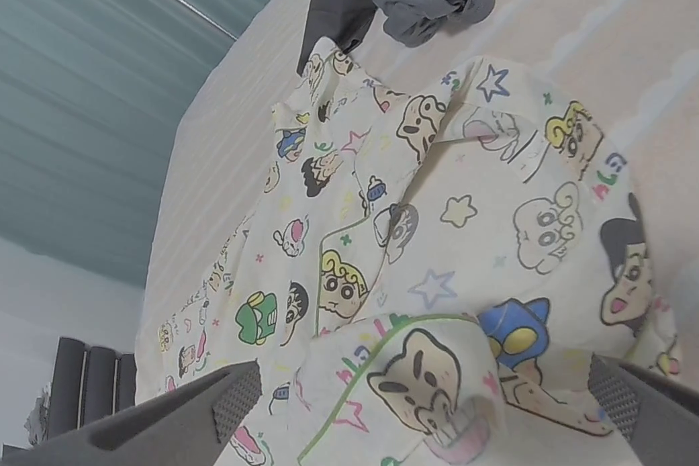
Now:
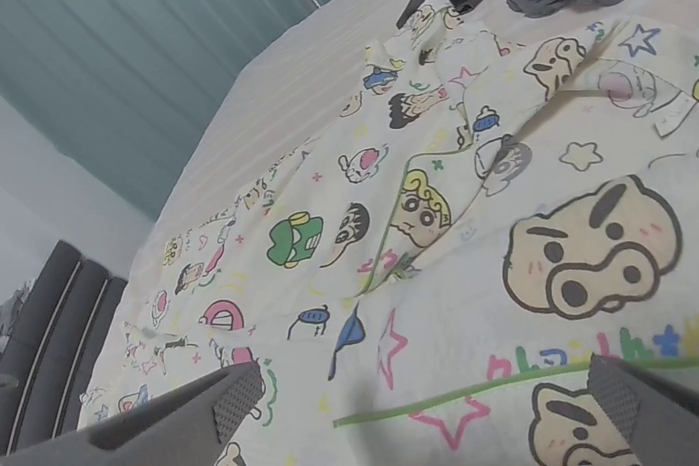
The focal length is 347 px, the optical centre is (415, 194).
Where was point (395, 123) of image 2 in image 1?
[311, 191]
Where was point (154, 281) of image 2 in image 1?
[159, 367]
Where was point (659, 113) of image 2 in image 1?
[520, 156]
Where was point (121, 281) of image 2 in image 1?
[129, 359]
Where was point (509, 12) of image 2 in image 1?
[392, 42]
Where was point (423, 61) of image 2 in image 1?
[323, 117]
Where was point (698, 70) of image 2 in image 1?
[548, 109]
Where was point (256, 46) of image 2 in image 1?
[186, 95]
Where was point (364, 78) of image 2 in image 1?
[277, 144]
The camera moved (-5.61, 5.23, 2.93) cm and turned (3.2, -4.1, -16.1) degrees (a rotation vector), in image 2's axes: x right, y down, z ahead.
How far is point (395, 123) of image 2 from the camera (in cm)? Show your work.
Same point in image 1: (311, 191)
Lens distortion: small
With the camera's turn undone = (311, 191) rotated by (-3.2, 4.1, 16.1) degrees = (339, 185)
Parallax in y = 185 - 123 = 62 px
Pixels from centre = 185 - 194 = -9 px
Depth = (focal length * move down - pixels from centre * move ahead) / parallax = (347 * 5.23 - (-9) * 2.93) / 62 = (1814.81 - (-26.37)) / 62 = 1841.18 / 62 = 29.7 cm
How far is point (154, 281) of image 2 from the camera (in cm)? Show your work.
Same point in image 1: (159, 367)
Lens distortion: too large to triangulate
Depth by eye: about 42.0 cm
